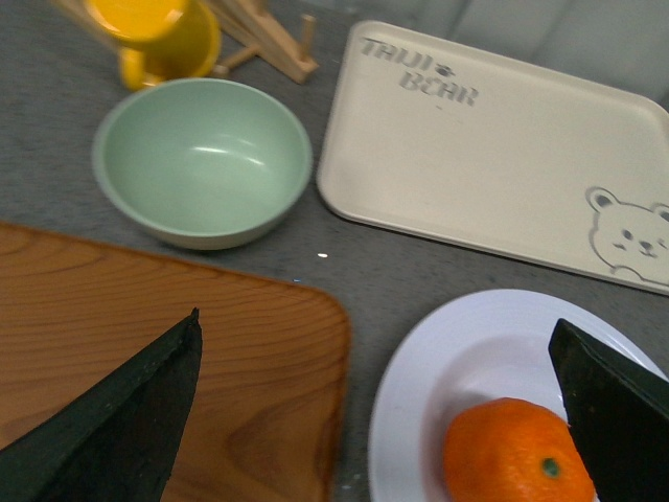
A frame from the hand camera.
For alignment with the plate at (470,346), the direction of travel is right.
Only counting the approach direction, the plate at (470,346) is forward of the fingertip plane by 13.2 cm.
